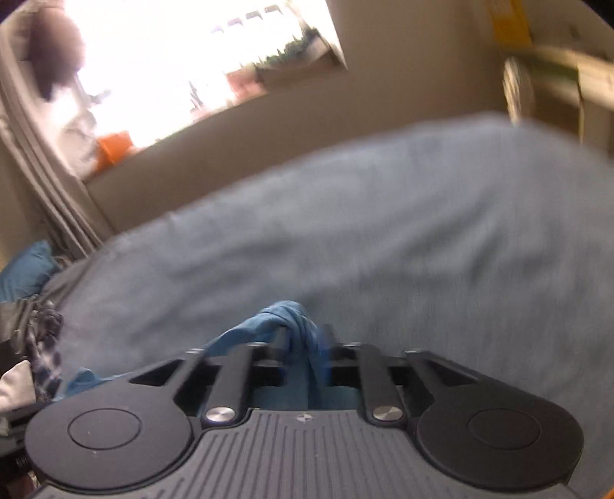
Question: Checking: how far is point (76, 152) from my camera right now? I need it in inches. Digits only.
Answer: 45.1

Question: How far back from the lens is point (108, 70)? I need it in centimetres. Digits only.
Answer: 122.9

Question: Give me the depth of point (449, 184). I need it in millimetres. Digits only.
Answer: 329

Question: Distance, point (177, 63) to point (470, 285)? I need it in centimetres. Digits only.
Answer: 191.0

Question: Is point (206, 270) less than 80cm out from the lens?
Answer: yes

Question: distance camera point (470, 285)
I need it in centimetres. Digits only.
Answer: 21.8

